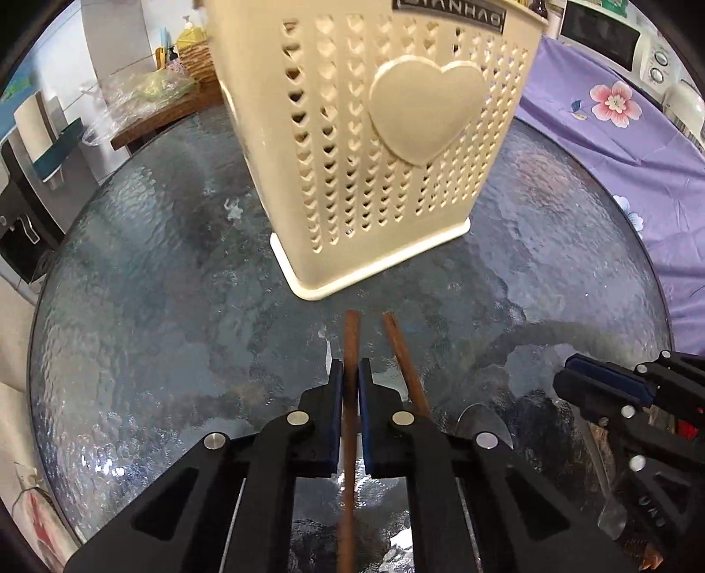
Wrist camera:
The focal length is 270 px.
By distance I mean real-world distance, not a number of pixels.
(1) how far away is pixel column 317, row 242 from pixel column 350, row 206
Solution: Around 22 mm.
(2) how far away is pixel column 375, row 318 from pixel column 383, row 344
Solution: Around 16 mm.
(3) how far away is pixel column 542, row 421 from pixel column 514, row 254
Solution: Around 119 mm.
(4) How do pixel column 514, row 254 and pixel column 413, row 193 compare, which is closer to the camera?
Solution: Pixel column 413, row 193 sits closer.
(5) Give the depth of pixel column 383, row 344 relative to the camera.
Solution: About 142 mm from the camera.
(6) For pixel column 375, row 318 and pixel column 317, row 242, which is farther from the camera?
Solution: That would be pixel column 375, row 318.
(7) How far is pixel column 542, row 421 from me, looking through this camera?
Solution: Pixel column 542, row 421 sits about 115 mm away.
(8) how far away is pixel column 350, row 206 from the camera in this shot
Solution: Maybe 110 mm.
